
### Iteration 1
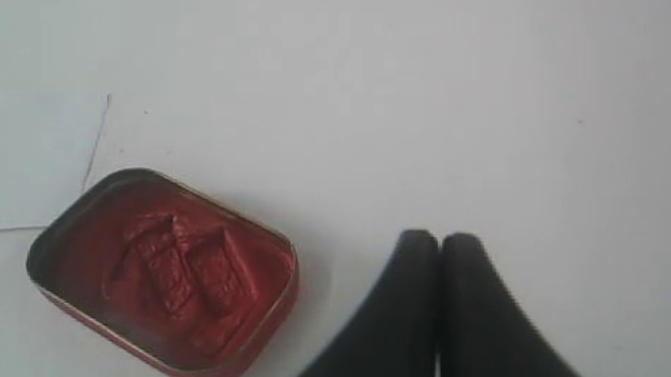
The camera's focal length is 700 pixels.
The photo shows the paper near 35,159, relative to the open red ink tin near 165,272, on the left.
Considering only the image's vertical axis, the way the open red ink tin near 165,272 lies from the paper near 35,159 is down.

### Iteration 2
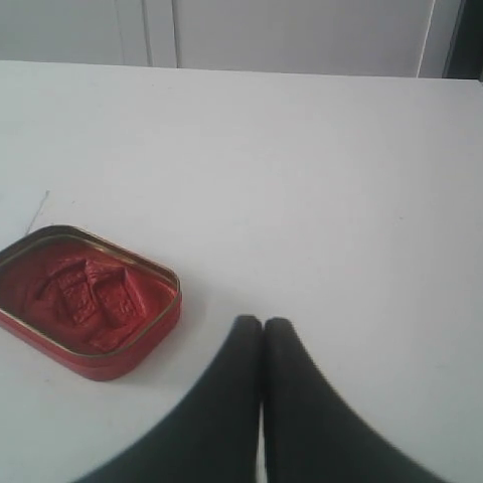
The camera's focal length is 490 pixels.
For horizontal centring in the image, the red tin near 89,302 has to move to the right.
